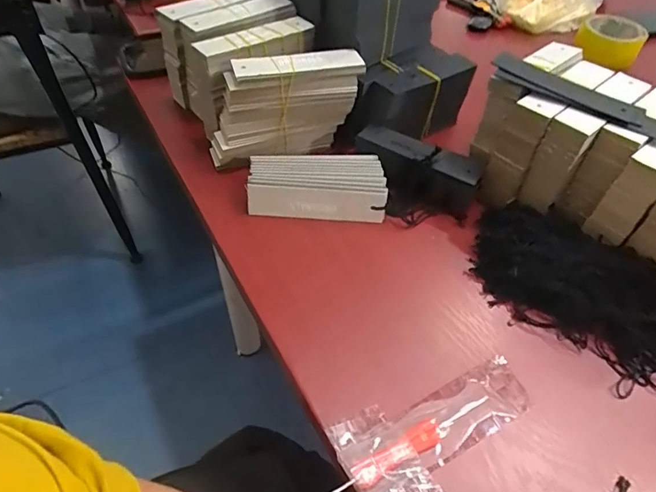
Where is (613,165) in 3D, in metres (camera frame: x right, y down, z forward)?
(0.238, -0.067, 0.381)

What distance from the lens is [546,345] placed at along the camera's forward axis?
35.9 cm

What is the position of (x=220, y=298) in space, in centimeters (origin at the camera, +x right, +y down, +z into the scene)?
(-28.1, 13.8, 119.7)

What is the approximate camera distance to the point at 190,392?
1157 millimetres

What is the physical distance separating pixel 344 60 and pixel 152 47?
1.245ft

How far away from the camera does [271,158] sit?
1.472ft

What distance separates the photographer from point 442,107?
1.723ft

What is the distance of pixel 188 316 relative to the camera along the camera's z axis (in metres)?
1.219

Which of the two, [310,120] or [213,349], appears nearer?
[310,120]

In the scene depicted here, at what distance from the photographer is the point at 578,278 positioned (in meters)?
0.357

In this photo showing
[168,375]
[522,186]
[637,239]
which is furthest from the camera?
[168,375]

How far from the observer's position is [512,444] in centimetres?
30.3

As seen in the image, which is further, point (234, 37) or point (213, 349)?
point (213, 349)

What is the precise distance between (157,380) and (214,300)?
0.812ft

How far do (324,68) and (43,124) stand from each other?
0.895 metres

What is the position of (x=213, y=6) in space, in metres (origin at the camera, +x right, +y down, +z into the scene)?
(-0.120, -0.253, 0.484)

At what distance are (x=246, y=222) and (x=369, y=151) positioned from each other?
0.485ft

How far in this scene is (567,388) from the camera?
0.335 m

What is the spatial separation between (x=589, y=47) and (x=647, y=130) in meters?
0.447

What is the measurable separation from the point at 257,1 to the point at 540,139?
347 millimetres

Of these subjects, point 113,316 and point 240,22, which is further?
point 113,316

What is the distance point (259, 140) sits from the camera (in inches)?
18.49

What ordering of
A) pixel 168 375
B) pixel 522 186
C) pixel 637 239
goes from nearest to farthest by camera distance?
pixel 637 239 → pixel 522 186 → pixel 168 375
